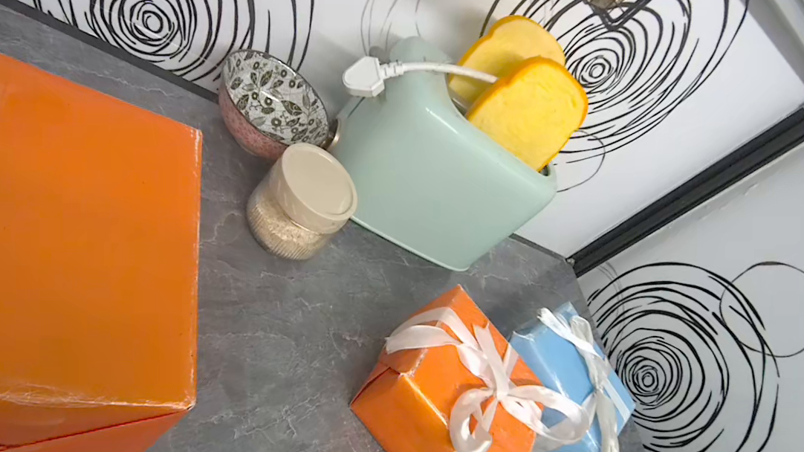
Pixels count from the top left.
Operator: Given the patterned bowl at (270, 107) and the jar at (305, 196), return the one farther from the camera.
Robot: patterned bowl
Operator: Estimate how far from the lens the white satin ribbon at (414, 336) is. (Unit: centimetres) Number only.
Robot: 41.4
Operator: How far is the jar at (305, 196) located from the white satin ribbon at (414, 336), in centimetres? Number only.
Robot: 14.2
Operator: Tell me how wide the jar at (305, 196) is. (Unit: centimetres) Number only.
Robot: 9.9
